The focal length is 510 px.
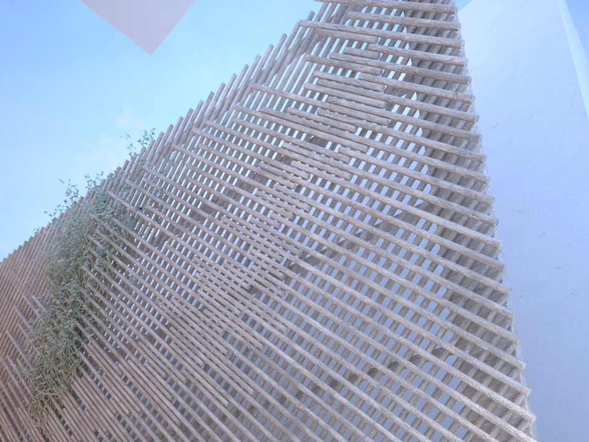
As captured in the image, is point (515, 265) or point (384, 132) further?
point (515, 265)

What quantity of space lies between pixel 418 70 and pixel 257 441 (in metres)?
2.08

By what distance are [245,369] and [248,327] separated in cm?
25

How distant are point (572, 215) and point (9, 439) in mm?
4648

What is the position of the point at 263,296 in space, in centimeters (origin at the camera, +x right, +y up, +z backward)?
(-29, -66, -491)

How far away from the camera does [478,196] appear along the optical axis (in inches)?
100

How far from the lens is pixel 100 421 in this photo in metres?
3.53

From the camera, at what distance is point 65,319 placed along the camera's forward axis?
174 inches

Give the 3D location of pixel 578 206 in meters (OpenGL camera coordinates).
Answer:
(1.65, 0.07, -3.28)

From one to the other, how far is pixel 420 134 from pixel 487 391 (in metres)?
2.68

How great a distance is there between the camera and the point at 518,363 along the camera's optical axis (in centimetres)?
203

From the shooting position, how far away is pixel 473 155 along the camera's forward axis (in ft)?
8.74

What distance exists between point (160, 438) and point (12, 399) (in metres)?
2.13

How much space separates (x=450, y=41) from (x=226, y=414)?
2213mm

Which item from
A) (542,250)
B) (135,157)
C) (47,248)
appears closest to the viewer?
(542,250)

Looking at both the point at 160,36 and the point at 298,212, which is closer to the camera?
the point at 298,212

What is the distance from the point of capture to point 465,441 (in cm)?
203

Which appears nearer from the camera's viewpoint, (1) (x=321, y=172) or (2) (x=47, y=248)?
(1) (x=321, y=172)

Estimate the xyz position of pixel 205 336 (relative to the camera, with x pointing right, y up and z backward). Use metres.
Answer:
(-0.56, -0.68, -3.23)

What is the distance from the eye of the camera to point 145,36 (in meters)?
3.83

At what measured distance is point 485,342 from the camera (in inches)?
85.1

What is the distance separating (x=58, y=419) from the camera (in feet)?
12.7

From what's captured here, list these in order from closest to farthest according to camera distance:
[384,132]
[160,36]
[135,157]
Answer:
[384,132] < [160,36] < [135,157]
